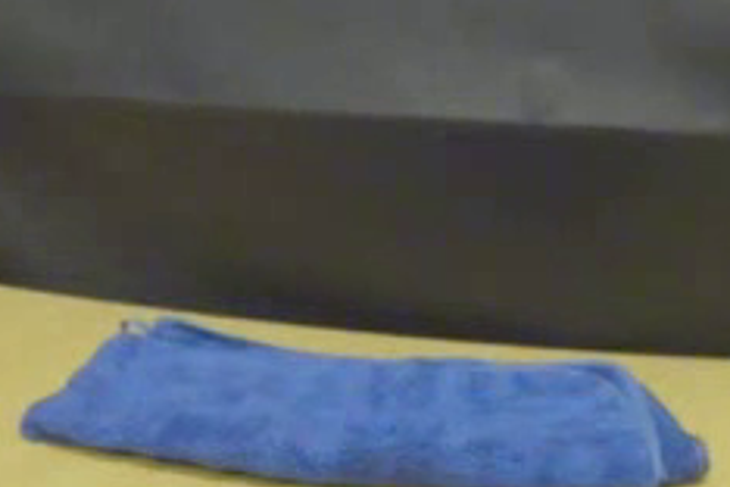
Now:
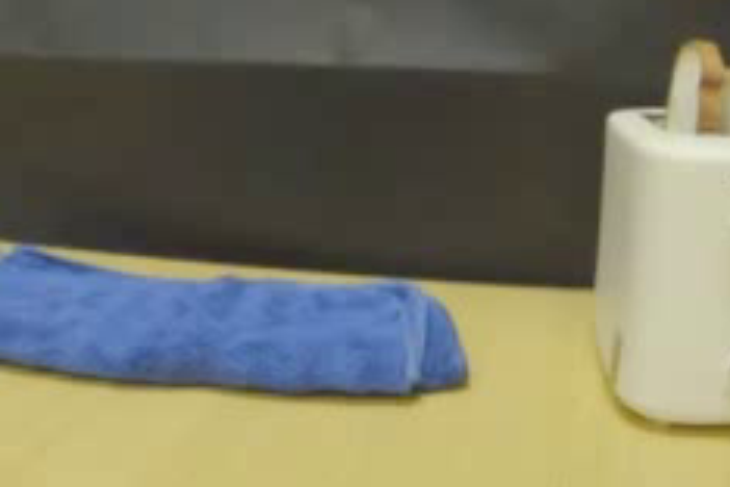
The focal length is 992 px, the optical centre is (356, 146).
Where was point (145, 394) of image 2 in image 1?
out of view
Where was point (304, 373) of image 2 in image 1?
[539, 473]
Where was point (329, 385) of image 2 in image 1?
[567, 486]
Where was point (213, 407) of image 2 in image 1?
out of view
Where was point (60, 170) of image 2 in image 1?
[199, 227]
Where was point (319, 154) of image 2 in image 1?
[502, 217]
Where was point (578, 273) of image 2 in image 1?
out of view
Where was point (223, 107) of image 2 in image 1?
[393, 163]
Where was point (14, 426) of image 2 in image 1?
out of view
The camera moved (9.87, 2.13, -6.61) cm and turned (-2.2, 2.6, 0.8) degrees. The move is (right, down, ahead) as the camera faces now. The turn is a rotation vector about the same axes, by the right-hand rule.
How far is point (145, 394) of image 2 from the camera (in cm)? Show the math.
In image 1: out of view, so can't triangulate
Depth ≈ 52.3 cm
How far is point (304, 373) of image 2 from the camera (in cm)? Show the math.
In image 1: (539, 473)
Lens distortion: too large to triangulate
Depth ≈ 53.1 cm
